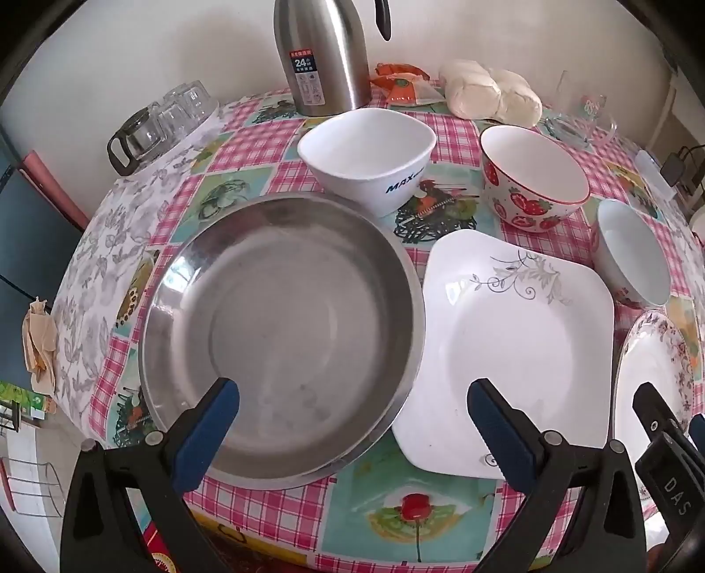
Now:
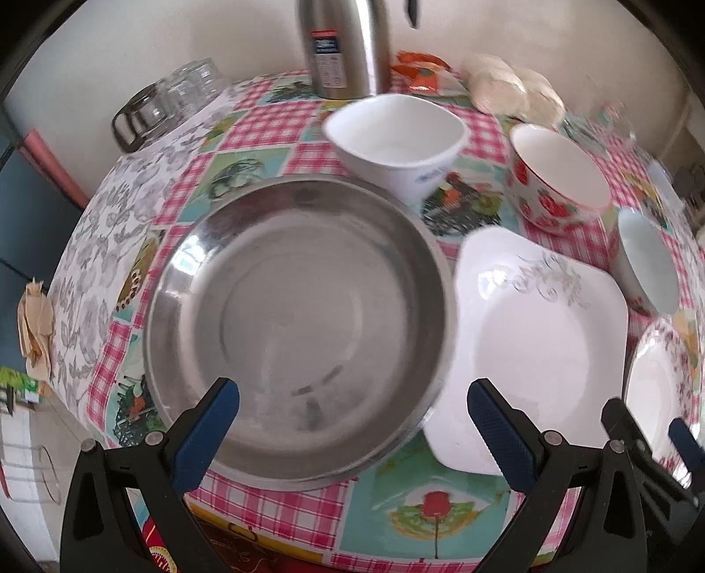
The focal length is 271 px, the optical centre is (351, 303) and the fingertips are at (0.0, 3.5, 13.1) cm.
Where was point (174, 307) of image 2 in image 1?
[167, 322]
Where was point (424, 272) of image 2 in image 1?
[394, 279]
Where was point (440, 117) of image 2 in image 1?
[409, 126]
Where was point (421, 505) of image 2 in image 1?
[400, 508]
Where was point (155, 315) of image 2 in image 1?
[149, 330]
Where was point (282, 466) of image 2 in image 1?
[265, 467]
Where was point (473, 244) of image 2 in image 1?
[441, 248]
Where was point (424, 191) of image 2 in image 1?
[397, 201]
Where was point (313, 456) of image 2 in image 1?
[294, 458]
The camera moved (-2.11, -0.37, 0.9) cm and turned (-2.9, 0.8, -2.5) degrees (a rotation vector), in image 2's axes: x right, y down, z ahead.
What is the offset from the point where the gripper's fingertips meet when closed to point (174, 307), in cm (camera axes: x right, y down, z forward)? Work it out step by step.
Match in image 1: (167, 322)
Lens distortion: too large to triangulate
Estimated depth ≈ 19.4 cm
Right of the camera ≈ -14.9 cm
Down from the camera ≈ 0.4 cm
From the fingertips = (right, down, depth) − fingertips = (-14.9, 0.4, 19.4) − (0.0, 3.5, 13.1) = (-14.9, -3.1, 6.3) cm
Is that point where the fingertips would close? no
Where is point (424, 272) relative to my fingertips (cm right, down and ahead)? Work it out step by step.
Match in image 1: (394, 279)
Lens distortion: too large to triangulate
Estimated depth ≈ 17.6 cm
Right of the camera ≈ 4.9 cm
Down from the camera ≈ -2.1 cm
From the fingertips = (right, down, depth) − fingertips = (4.9, -2.1, 17.6) − (0.0, 3.5, 13.1) = (4.9, -5.6, 4.5) cm
Is that point where the fingertips would close? no
